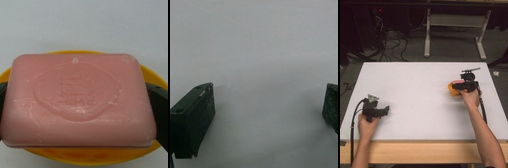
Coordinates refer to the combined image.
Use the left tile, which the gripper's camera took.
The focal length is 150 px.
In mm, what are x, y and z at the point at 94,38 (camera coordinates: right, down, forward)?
(12, -55, 187)

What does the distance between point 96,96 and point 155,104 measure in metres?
0.03

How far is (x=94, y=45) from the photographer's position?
184 mm

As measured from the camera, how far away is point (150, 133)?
72 millimetres

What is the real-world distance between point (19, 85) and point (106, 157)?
0.217ft

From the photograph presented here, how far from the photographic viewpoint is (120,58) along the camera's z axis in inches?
3.45

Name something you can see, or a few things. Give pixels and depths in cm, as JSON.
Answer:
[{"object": "pink soap", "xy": [78, 100], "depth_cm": 7.3}]

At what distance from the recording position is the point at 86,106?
0.236 feet

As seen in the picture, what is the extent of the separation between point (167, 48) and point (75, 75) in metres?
0.15

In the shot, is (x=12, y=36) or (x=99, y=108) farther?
(x=12, y=36)

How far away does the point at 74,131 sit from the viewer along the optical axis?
0.07 m

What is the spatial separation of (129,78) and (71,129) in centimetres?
3.9

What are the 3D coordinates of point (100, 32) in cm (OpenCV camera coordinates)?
(1.9, -6.3, 19.1)

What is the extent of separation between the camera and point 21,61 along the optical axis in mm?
81

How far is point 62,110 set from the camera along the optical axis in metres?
0.07

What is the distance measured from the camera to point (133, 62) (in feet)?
0.29

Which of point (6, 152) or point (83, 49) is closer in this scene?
point (6, 152)

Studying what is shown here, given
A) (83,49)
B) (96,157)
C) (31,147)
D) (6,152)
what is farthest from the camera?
(83,49)
